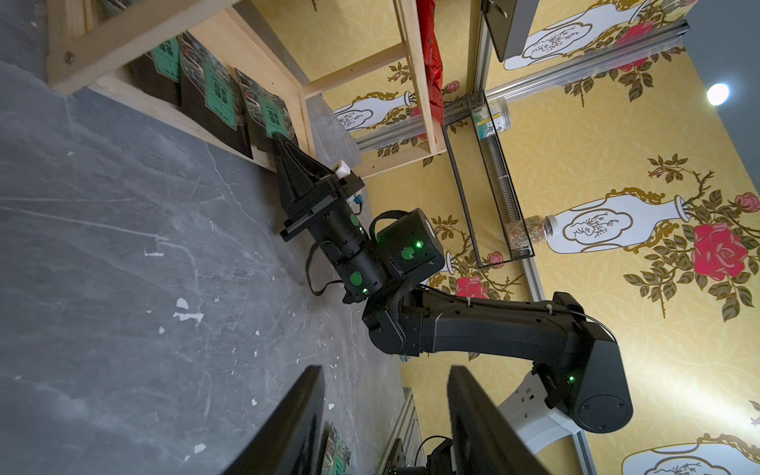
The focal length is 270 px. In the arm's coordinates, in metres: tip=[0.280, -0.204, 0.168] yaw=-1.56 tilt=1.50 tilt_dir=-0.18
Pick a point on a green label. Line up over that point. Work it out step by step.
Green label: at (220, 101)
Where the gripper would land: (61, 434)
Gap right in the image: about -0.081 m (measured parallel to the ground, though from here the point appears right of the landing spot)
Gap up in the image: about 0.221 m
Image right, in the arm's axes = (cos(yaw), sin(yaw)) = (cos(-1.56), sin(-1.56)) = (0.011, -1.000)
Image up, in the arm's axes = (-sin(yaw), cos(yaw)) = (1.000, 0.011)
Move = gap right * image right + gap up * image up = -0.081 * (0.011, -1.000) + 0.221 * (1.000, 0.011) = (0.220, 0.083) m
Goal = tip + move = (0.280, -0.204) + (0.220, 0.083) = (0.500, -0.121) m
Length of the move = sqrt(0.220^2 + 0.083^2) = 0.235 m
Lined up already (within 0.02 m)? 0.235 >= 0.02, so no
